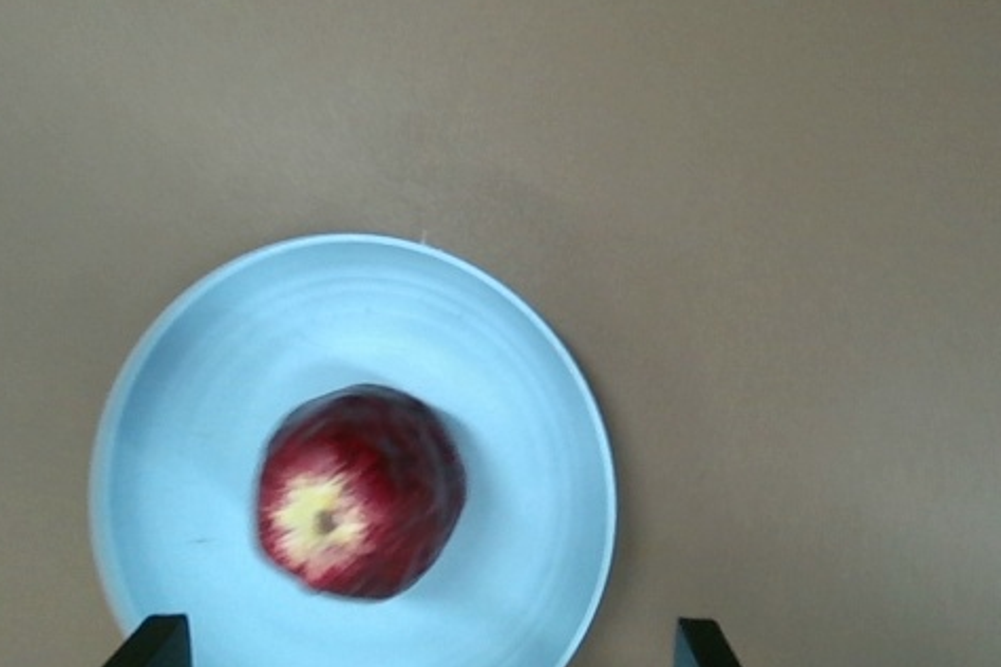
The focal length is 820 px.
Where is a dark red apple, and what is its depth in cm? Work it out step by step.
Pixel: (362, 488)
Endpoints: (310, 588), (406, 395)
Size in pixels = sqrt((406 - 310)^2 + (588 - 395)^2) = 216 px
Actual size: about 6.9 cm
Distance from the camera = focal length * actual size / size in pixels = 820 * 6.9 / 216 = 26.2 cm
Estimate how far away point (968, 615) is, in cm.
30.2
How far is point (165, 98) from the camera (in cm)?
34.1
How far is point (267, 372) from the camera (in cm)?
32.7
